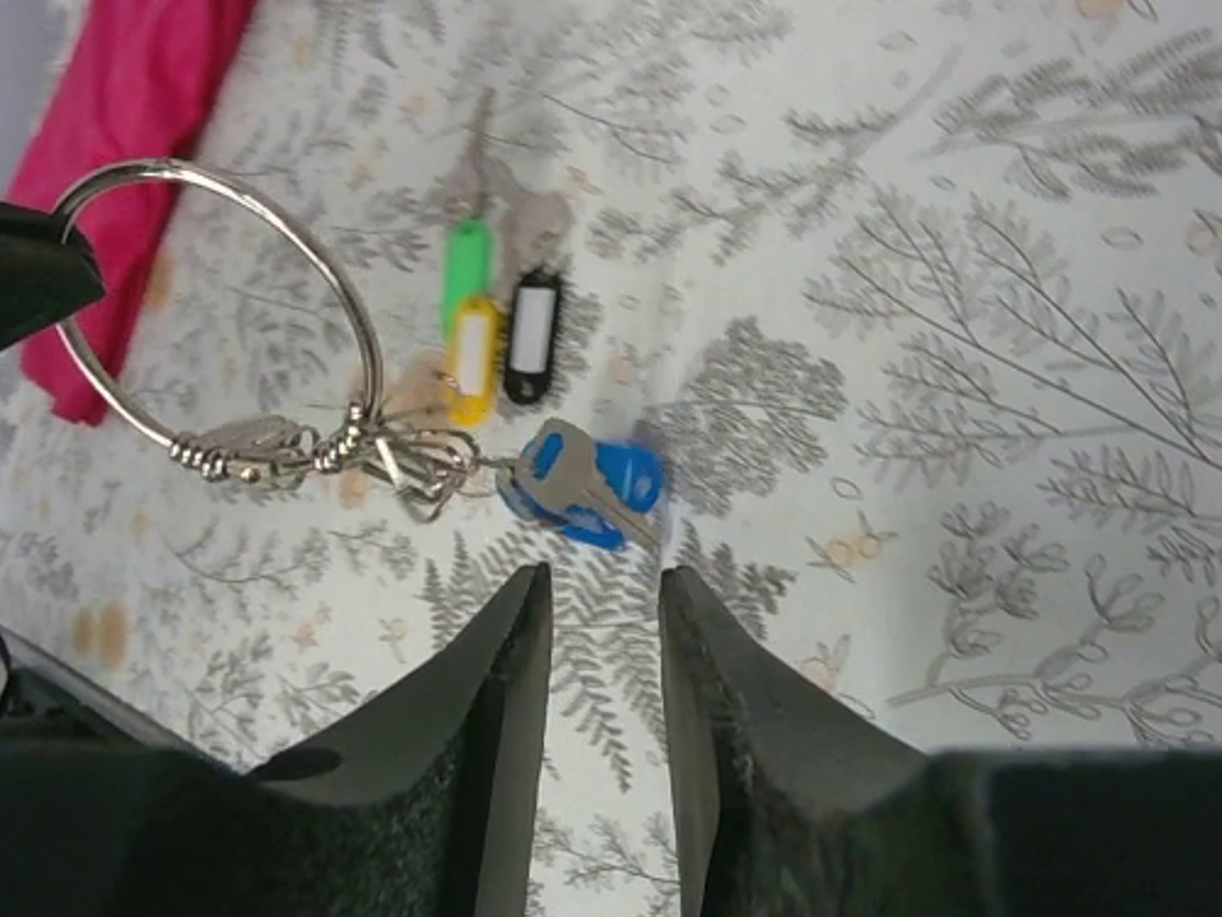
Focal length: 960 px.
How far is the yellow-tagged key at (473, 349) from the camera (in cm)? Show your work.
Real span ~ 4.9 cm
Edge pixels: (469, 428), (476, 296)
Span in the image = sqrt((476 - 469)**2 + (428 - 296)**2) = 132 px
Depth = focal length * real span / span in the image = 960 * 4.9 / 132 = 35.6 cm
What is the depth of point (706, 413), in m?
0.291
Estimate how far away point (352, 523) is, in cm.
40.0
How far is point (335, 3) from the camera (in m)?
0.448
